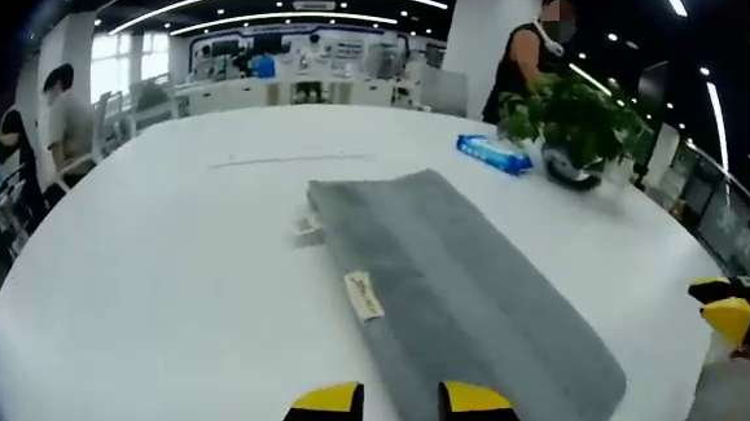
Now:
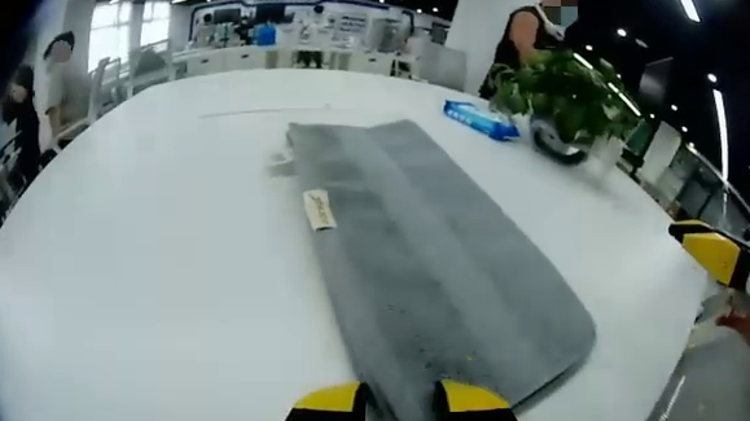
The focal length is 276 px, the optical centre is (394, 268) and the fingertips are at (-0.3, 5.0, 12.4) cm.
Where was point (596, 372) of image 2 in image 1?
[624, 418]
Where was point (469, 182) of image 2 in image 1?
[494, 232]
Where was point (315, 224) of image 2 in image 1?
[361, 312]
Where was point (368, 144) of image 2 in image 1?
[393, 199]
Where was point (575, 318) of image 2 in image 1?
[606, 370]
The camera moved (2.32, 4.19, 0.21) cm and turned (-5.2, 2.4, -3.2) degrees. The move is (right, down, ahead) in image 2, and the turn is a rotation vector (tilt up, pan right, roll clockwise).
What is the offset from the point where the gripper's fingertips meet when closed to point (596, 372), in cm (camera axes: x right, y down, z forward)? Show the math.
Match in image 1: (624, 418)
Lens distortion: too large to triangulate
Estimated depth ≈ 16.3 cm
Right of the camera ≈ 16.0 cm
Down from the camera ≈ 8.3 cm
From the fingertips = (right, down, depth) - fingertips = (16.0, 8.3, 16.3) - (-0.3, 5.0, 12.4) = (16.3, 3.3, 3.9) cm
Between the fingers? no
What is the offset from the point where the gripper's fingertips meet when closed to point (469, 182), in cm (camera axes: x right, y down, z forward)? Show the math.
Match in image 1: (494, 232)
Lens distortion: too large to triangulate
Estimated depth ≈ 27.9 cm
Right of the camera ≈ 8.1 cm
Down from the camera ≈ -9.2 cm
From the fingertips = (right, down, depth) - fingertips = (8.1, -9.2, 27.9) - (-0.3, 5.0, 12.4) = (8.4, -14.2, 15.5) cm
Between the fingers? no
